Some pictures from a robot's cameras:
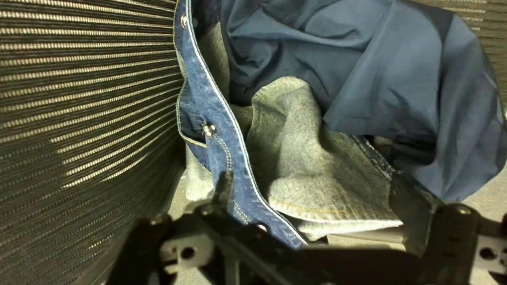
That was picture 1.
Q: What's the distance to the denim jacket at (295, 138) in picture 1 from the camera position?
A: 242 mm
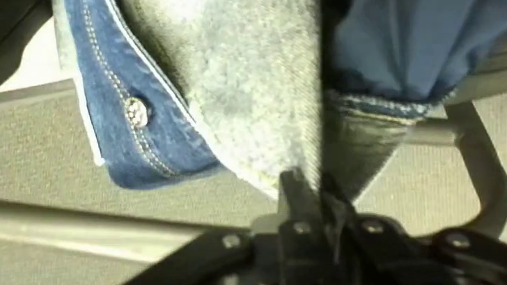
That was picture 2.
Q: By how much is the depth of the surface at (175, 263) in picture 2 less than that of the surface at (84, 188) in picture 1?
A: 130 mm
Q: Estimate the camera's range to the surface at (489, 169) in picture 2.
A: 408 mm
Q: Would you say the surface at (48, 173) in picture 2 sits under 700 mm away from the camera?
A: no
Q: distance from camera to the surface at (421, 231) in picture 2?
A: 1122 mm
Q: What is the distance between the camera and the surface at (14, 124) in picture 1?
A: 193 mm
